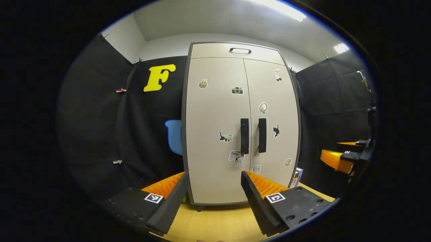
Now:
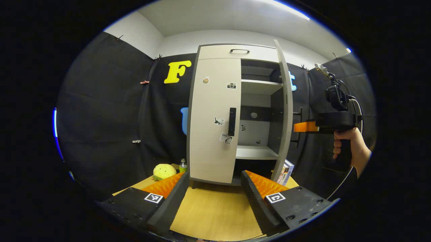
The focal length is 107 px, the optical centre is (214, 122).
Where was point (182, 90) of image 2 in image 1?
[165, 100]
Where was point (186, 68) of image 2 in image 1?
[170, 72]
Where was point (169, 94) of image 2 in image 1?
[150, 105]
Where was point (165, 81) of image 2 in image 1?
[144, 89]
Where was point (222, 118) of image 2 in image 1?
[229, 132]
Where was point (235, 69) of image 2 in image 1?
[238, 70]
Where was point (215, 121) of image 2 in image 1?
[221, 136]
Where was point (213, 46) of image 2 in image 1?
[208, 44]
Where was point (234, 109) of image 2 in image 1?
[246, 119]
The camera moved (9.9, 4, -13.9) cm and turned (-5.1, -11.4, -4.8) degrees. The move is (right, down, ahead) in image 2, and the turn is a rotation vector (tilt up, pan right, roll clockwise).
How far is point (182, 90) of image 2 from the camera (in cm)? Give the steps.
Same point in image 1: (165, 100)
Lens distortion: too large to triangulate
Depth by eye: about 97.0 cm
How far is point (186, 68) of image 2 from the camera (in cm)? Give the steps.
Same point in image 1: (170, 72)
Lens distortion: too large to triangulate
Depth by eye: about 95.4 cm
